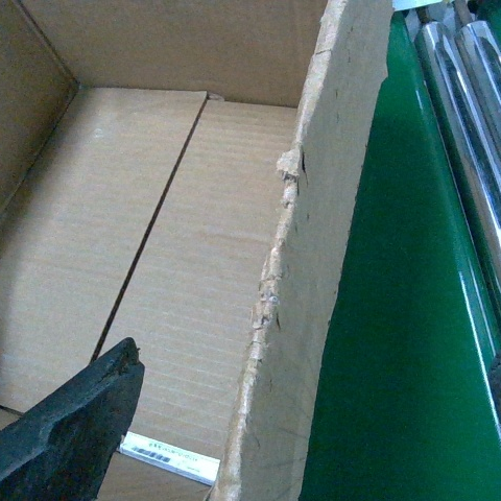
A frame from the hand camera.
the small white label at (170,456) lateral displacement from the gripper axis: left: 75 millimeters
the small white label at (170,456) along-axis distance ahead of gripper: 82 millimeters
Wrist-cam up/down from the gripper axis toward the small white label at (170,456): down
